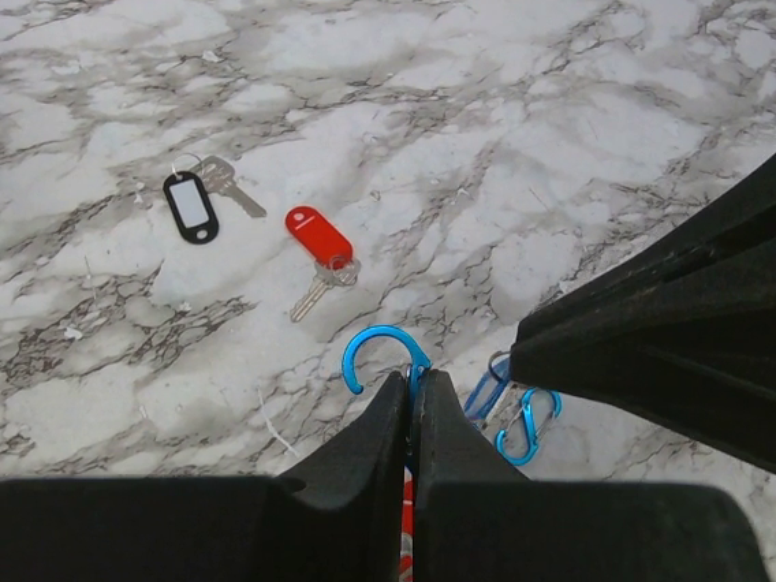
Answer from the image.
Input: Would the red-tagged key be narrow enough for fingers opened to 2 in?
Output: yes
Input: Is the red-tagged key positioned on the right or on the left of the blue clip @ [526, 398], as seen in the image?
Output: left
Input: Which vertical direction in the frame gets the red-tagged key over to the blue clip?
Output: down
